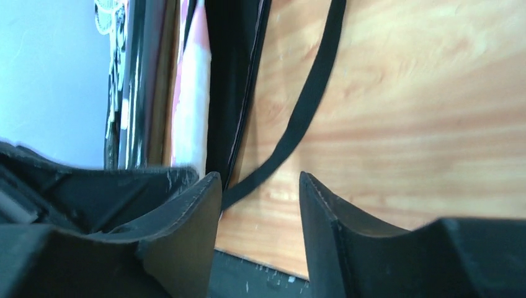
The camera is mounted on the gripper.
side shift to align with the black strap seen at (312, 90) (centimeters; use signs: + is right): +5.2
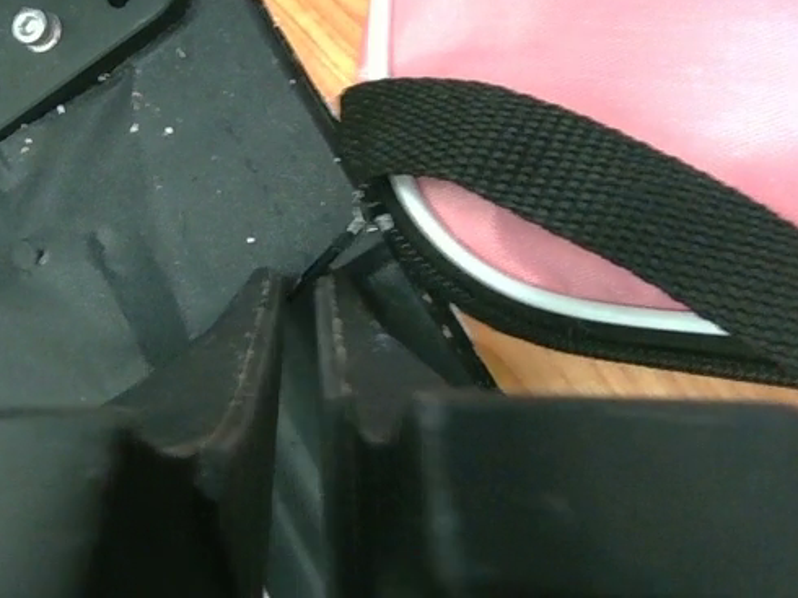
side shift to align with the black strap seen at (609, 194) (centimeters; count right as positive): +5.9
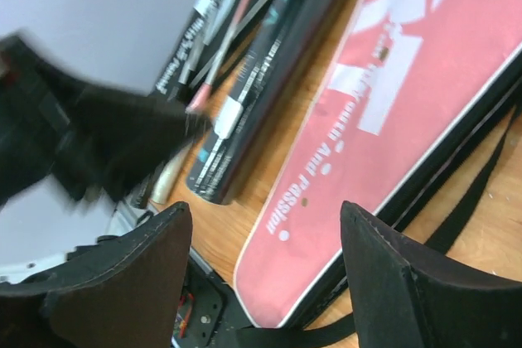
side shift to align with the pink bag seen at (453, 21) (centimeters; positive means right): +14.7
